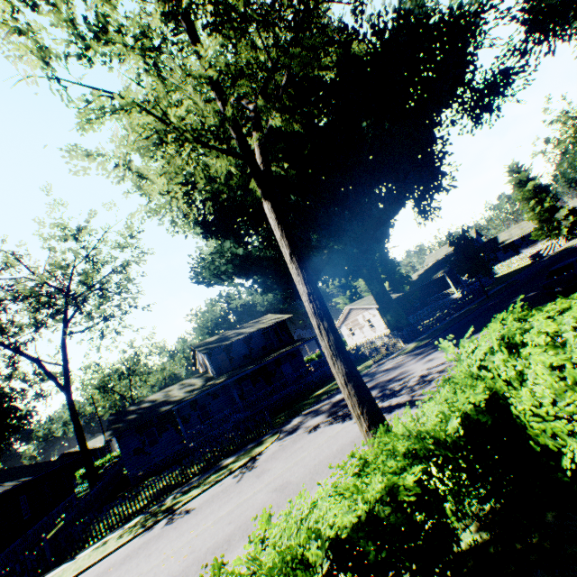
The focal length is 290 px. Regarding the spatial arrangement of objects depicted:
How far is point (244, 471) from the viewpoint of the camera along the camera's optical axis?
1425 centimetres

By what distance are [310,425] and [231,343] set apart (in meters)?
17.1

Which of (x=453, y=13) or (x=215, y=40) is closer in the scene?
(x=215, y=40)

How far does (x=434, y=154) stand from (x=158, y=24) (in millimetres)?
28601

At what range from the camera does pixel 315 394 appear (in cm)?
2492

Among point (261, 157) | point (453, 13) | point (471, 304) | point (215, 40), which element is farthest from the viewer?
point (471, 304)

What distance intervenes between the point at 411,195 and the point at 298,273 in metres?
34.3

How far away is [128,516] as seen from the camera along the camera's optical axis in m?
15.5

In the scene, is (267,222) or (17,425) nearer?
(267,222)

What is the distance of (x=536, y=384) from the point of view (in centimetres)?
410

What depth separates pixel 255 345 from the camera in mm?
33594

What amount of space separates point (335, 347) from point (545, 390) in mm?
5029

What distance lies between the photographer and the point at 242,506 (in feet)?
34.4

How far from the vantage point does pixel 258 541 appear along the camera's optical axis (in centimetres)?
391

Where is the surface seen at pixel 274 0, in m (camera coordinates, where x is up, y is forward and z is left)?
(6.44, 6.45, 0.31)

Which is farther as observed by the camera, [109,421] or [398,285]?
[398,285]

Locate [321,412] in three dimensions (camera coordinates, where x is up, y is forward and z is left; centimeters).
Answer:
(-769, 1789, -204)

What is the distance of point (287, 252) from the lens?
9250 millimetres

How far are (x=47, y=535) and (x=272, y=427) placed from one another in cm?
1256

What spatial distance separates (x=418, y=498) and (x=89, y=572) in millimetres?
14976

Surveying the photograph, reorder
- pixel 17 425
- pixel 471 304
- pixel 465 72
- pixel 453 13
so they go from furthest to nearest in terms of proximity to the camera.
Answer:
pixel 17 425 → pixel 471 304 → pixel 465 72 → pixel 453 13

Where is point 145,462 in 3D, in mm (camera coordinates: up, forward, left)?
(-15612, 25953, 12855)

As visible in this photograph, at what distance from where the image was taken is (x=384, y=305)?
95.2 feet
